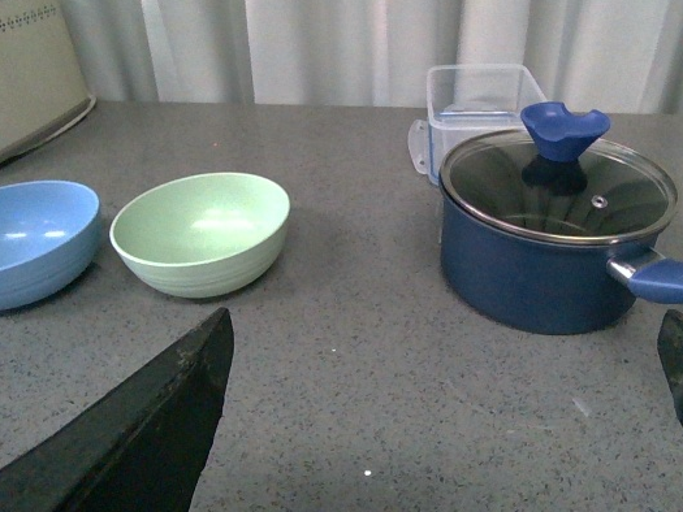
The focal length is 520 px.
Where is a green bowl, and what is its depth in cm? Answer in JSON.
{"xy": [202, 231], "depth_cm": 45.9}
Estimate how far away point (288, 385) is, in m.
0.334
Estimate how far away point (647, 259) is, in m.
0.329
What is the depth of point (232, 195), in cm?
46.4
